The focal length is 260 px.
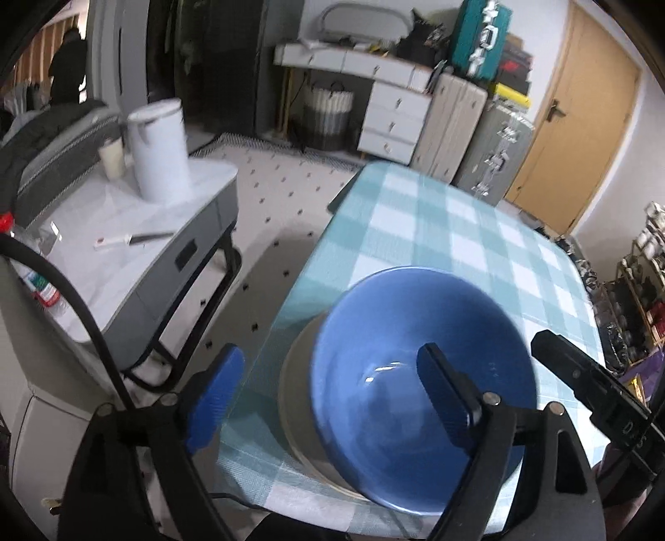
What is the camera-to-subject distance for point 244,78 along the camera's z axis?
4.110 ft

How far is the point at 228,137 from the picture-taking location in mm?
1580

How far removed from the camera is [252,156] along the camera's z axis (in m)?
1.417

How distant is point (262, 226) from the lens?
3.301 ft

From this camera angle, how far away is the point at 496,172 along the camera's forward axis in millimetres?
1234

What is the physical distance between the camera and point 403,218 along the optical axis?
1.413 feet

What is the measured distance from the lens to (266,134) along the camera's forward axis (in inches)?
65.29

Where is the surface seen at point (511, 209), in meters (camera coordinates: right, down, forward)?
(1.523, -0.561, 1.694)

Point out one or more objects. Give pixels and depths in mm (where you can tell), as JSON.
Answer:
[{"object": "bench", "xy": [469, 233], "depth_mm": 450}, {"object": "blue bowl", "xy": [388, 402], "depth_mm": 180}, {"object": "beige plate", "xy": [297, 391], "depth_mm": 186}, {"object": "white cylindrical kettle", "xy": [158, 150], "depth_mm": 401}, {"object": "wooden door", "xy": [582, 141]}, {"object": "grey side table", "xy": [137, 249], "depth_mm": 394}]

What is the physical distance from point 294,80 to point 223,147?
682 mm

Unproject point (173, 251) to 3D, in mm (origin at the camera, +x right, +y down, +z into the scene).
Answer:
(-319, -52, 449)

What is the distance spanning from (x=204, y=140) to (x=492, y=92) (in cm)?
198.4

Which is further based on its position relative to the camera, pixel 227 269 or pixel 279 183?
pixel 279 183

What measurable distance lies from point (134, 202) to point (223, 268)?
40.7 centimetres

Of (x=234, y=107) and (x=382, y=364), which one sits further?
(x=234, y=107)

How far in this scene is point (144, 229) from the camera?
1.403 ft

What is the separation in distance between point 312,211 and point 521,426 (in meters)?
1.131
